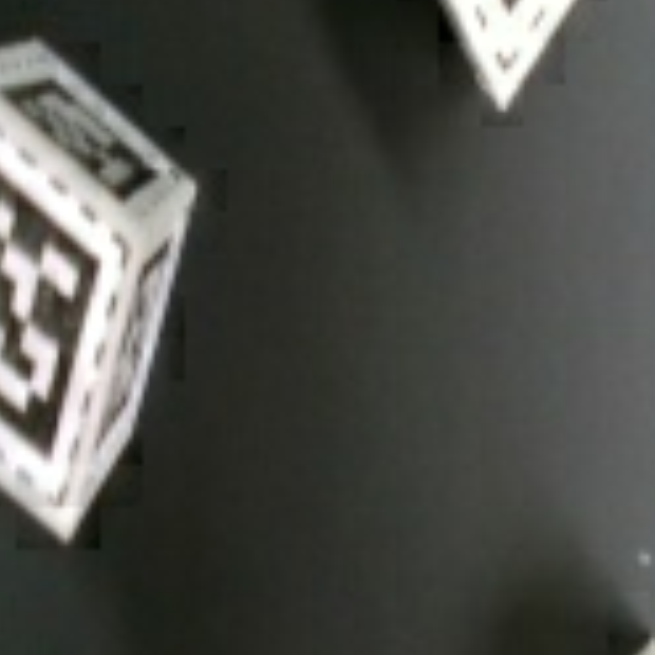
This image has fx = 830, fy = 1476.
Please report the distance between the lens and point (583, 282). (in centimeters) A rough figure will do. Approx. 15 cm
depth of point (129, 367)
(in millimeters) Approx. 146 mm
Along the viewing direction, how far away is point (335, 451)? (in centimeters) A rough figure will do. Approx. 16 cm
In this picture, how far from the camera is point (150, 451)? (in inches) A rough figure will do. Approx. 6 in
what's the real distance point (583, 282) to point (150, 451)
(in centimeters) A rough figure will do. Approx. 8 cm
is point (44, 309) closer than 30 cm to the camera Yes
